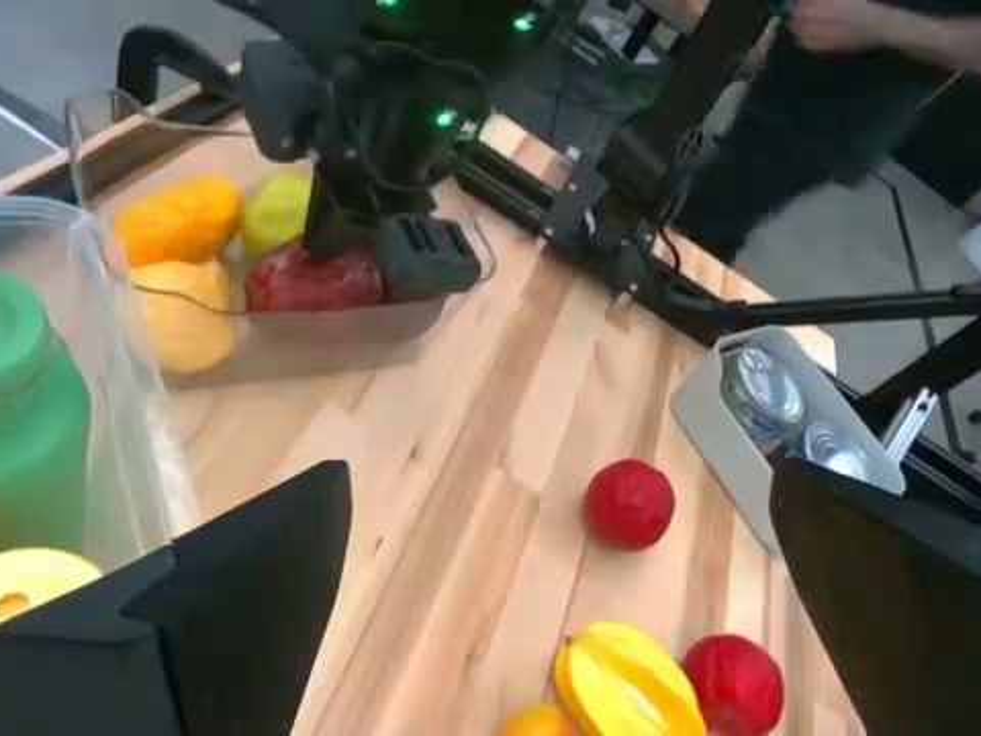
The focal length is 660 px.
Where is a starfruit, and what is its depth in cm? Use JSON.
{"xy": [622, 683], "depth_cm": 39.5}
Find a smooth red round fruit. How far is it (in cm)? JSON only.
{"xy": [632, 497], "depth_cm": 47.9}
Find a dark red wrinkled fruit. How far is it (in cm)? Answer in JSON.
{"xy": [291, 285], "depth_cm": 44.4}
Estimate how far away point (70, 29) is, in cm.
175.7
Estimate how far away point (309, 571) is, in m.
0.088
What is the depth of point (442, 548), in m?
0.447
